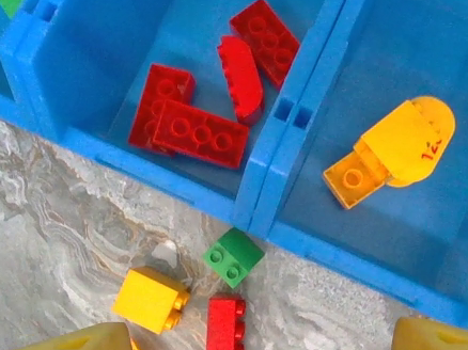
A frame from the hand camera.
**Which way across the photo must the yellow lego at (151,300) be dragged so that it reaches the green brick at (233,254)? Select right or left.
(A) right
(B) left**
(A)

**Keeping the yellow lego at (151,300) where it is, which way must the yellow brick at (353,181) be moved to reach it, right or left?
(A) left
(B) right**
(A)

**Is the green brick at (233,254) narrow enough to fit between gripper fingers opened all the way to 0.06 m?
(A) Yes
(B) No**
(A)

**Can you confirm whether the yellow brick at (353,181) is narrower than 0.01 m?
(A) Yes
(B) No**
(B)

